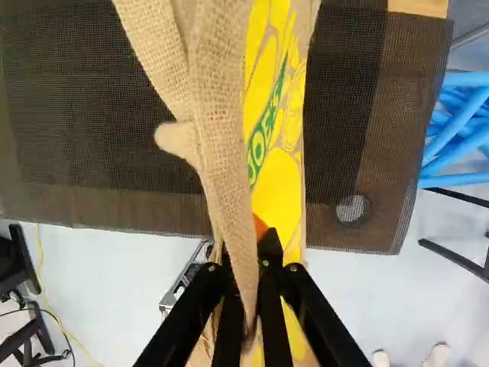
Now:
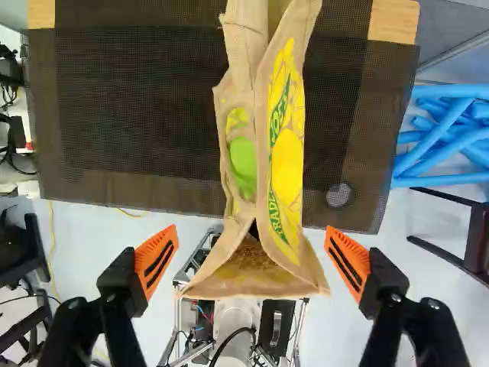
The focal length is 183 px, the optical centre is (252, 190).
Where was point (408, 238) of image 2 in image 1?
[420, 241]
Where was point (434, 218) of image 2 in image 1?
[448, 219]
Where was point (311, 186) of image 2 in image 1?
[317, 199]
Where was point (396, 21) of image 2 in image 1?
out of view
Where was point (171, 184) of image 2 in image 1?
[146, 201]
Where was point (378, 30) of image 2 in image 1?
[400, 1]
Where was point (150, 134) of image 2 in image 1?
[117, 141]
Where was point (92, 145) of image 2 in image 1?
[50, 156]
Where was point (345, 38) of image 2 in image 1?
[358, 9]
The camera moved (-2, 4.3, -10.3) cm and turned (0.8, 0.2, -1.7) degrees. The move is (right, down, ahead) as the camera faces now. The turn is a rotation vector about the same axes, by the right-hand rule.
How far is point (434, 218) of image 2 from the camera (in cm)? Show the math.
Same point in image 1: (448, 219)
Lens distortion: too large to triangulate
Depth: about 118.7 cm
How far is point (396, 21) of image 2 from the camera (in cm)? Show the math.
Same point in image 1: out of view, so can't triangulate
Depth: about 42.9 cm
